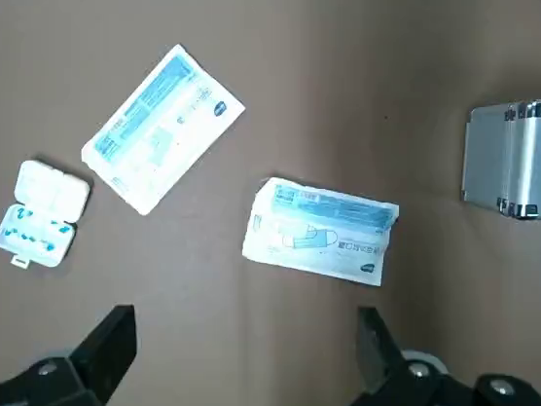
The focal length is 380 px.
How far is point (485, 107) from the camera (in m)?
0.579
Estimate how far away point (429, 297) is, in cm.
66.8
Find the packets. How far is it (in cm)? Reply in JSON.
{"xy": [320, 232], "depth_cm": 63.3}
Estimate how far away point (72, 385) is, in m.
0.089
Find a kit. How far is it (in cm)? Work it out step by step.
Pixel: (524, 158)
Edges: (519, 102), (519, 218)
Size in the image = 218 - 102 = 116 px
Real size ≈ 15.4 cm
Depth = focal length × real size / size in the image = 380 × 15.4 / 116 = 50.4 cm
